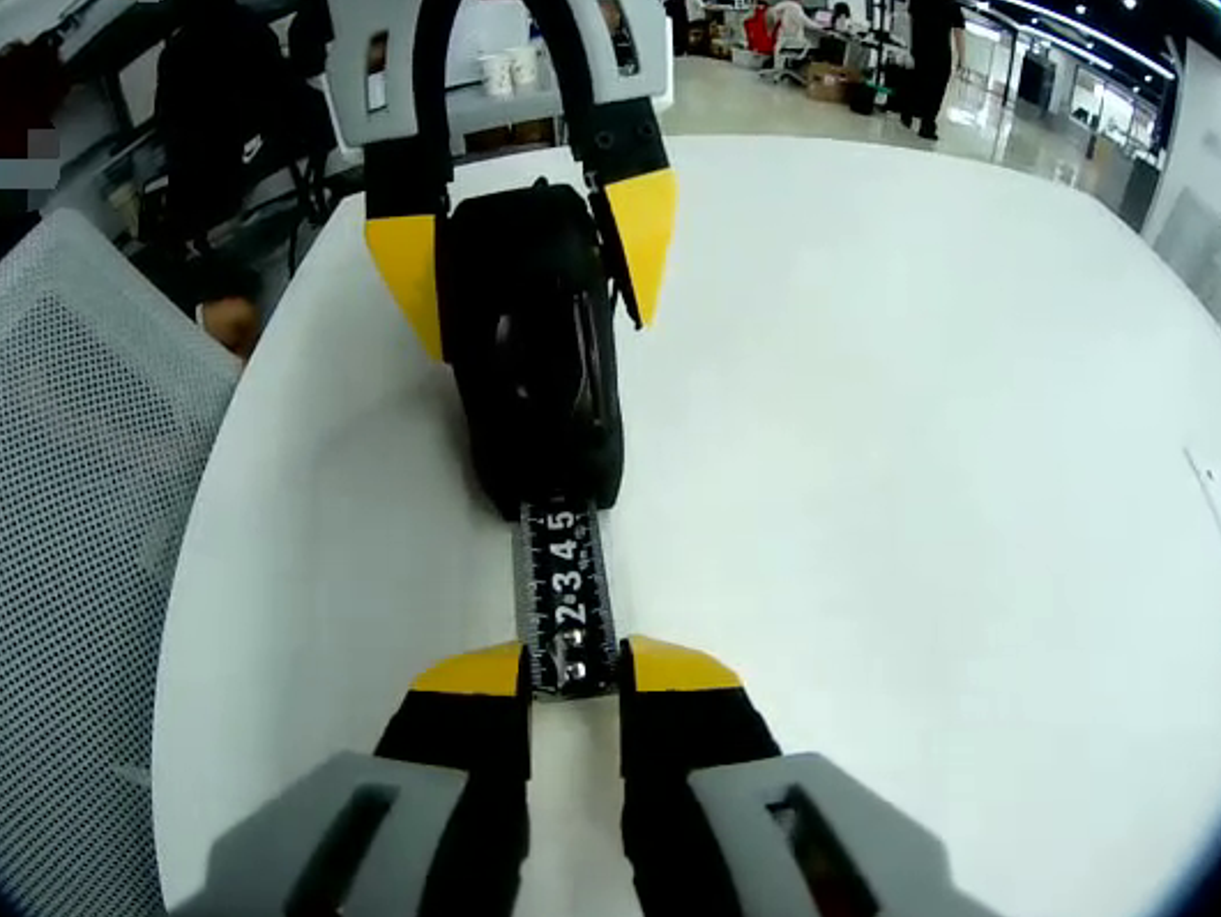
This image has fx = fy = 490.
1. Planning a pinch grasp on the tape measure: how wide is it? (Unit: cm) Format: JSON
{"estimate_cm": 2.3}
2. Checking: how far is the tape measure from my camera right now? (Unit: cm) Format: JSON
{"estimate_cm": 11.7}
